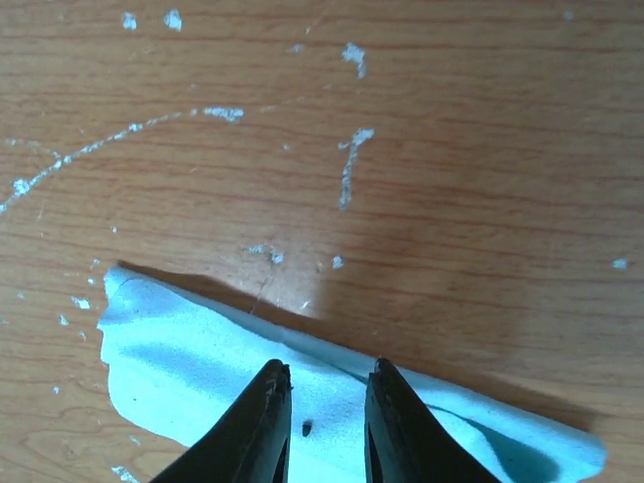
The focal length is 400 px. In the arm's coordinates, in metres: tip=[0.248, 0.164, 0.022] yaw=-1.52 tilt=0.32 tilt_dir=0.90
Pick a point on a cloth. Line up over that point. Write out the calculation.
Cloth: pixel (182, 352)
Spot straight below the gripper: (335, 354)
Offset right in the image ≈ -0.045 m
Offset up in the image ≈ -0.005 m
Image right, in the arm's axes = (cos(yaw), sin(yaw)) = (cos(-1.52), sin(-1.52)) = (0.051, -0.999)
Image up, in the arm's axes = (-sin(yaw), cos(yaw)) = (0.999, 0.051)
Move = offset right * image right + offset up * image up = -0.045 * (0.051, -0.999) + (-0.005) * (0.999, 0.051) = (-0.007, 0.045) m
New position = tip + move = (0.248, 0.164) + (-0.007, 0.045) = (0.241, 0.209) m
Length of the move = sqrt((-0.007)^2 + 0.045^2) = 0.046 m
Lined up to begin with (within 0.02 m)? 0.046 >= 0.02, so no
